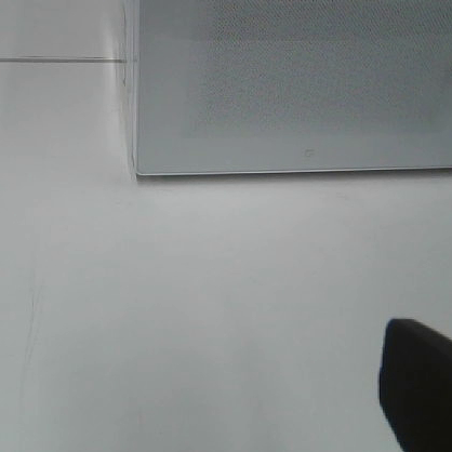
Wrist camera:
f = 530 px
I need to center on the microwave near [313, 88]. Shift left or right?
Right.
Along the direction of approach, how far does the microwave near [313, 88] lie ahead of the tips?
400 mm.
